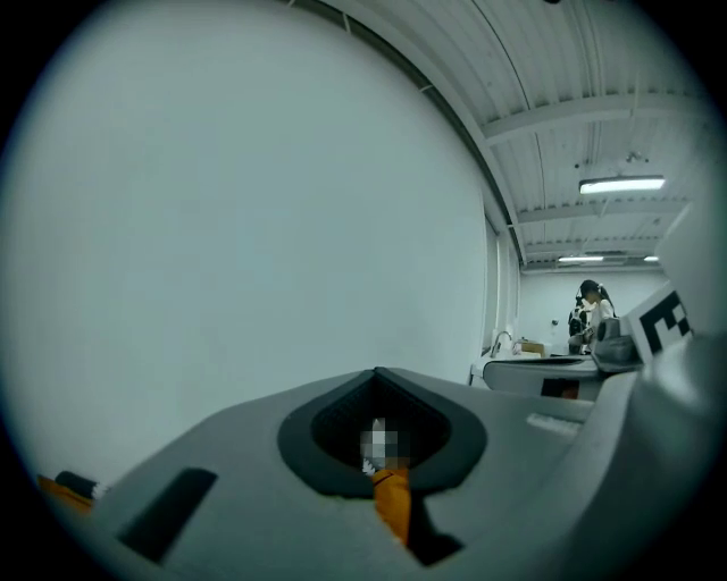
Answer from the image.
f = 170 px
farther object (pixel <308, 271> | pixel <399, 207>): pixel <399, 207>
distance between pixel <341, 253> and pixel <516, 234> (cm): 371.8
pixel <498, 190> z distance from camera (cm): 180.4
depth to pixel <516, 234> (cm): 260.2
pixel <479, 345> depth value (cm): 118.8
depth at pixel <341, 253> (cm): 42.0
